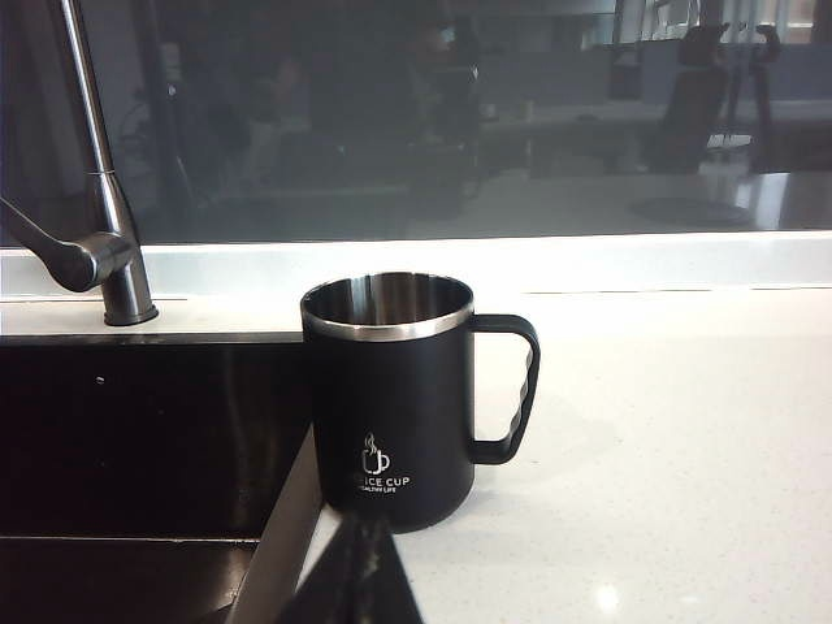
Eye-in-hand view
find the forward offset of the mug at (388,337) from the fingertips along the gripper's axis
Answer in millimeters.
146
